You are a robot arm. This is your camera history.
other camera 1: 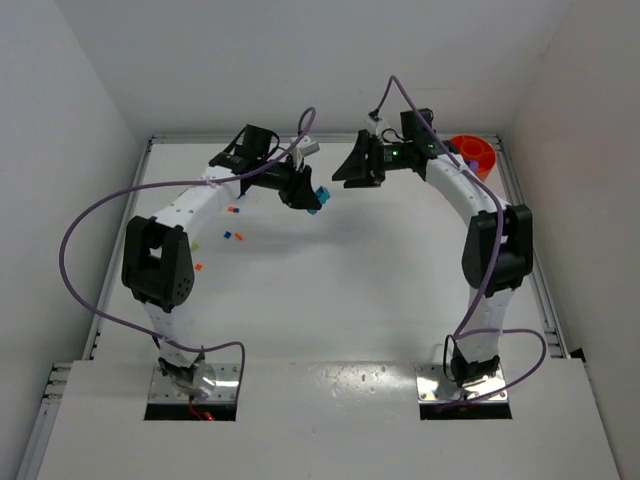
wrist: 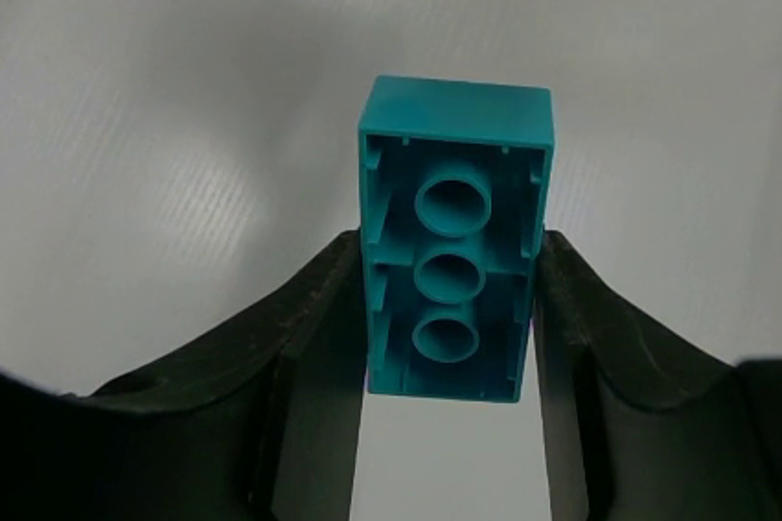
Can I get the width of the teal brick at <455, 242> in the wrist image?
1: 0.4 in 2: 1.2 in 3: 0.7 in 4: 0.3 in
2
